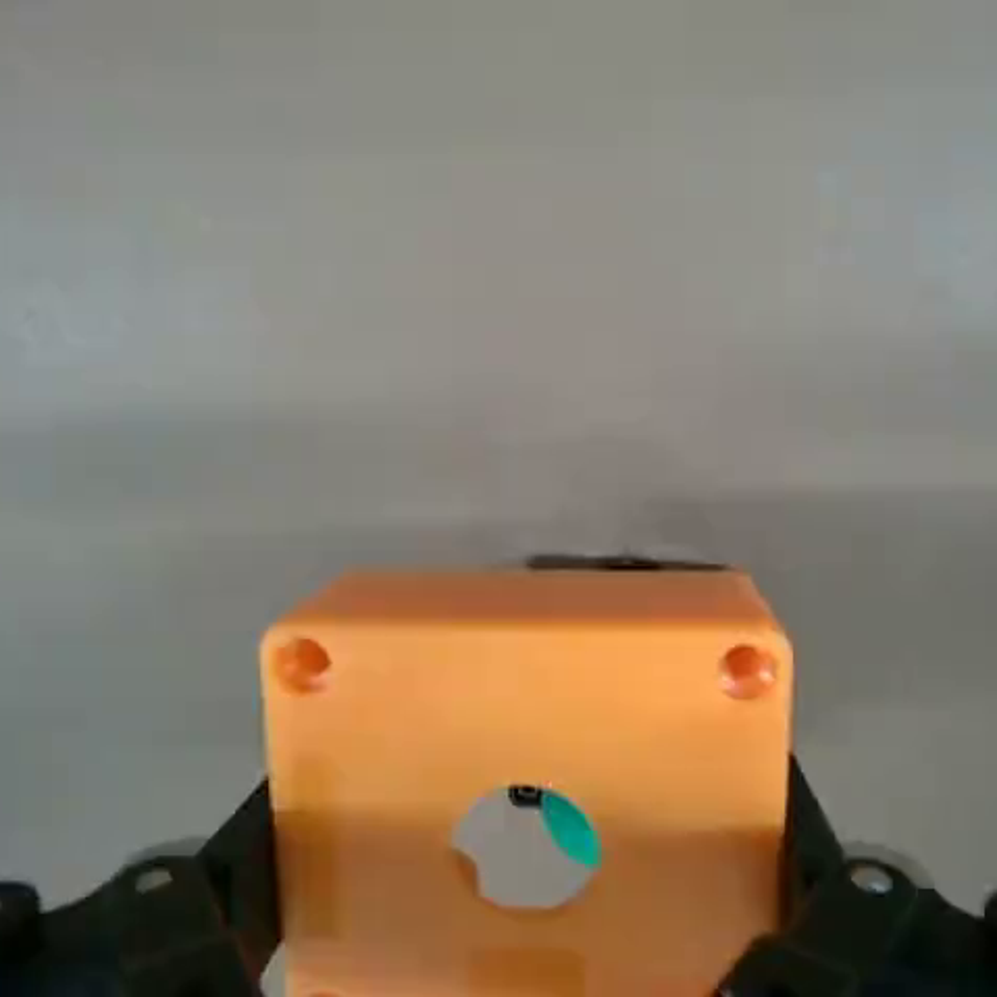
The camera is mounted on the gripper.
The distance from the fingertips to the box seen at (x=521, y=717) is 0.046 meters.
